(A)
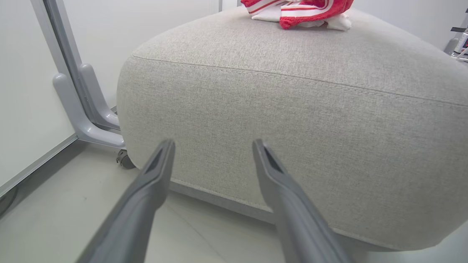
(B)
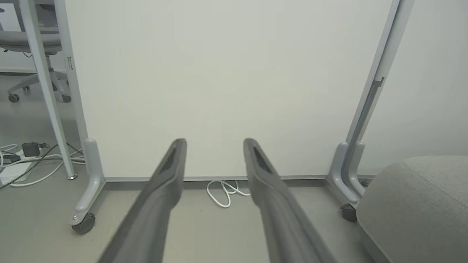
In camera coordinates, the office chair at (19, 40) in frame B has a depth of 139.7cm.
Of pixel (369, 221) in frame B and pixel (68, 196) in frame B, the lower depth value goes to pixel (369, 221) in frame B.
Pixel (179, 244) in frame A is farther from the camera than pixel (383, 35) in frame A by 9.3cm.
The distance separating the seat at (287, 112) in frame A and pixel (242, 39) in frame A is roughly 13.1cm.
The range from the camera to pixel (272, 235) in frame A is 43.3cm.
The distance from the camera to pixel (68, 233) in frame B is 60.7cm.
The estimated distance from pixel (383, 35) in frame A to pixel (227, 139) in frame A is 28.0cm.
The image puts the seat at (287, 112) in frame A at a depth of 24.7cm.
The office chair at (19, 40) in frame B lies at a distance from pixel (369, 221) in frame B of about 238.4cm.
